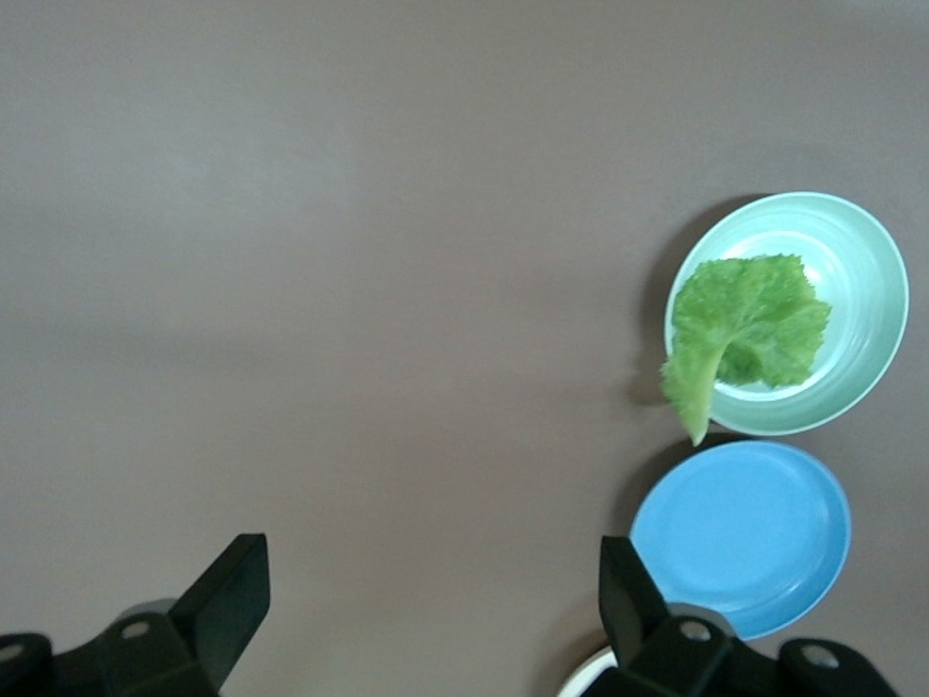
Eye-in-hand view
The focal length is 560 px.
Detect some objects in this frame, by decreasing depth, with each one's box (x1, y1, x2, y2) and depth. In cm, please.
- blue plate: [631, 441, 851, 639], 51.6 cm
- green lettuce leaf: [662, 254, 830, 444], 45.6 cm
- light green bowl: [665, 192, 909, 436], 45.4 cm

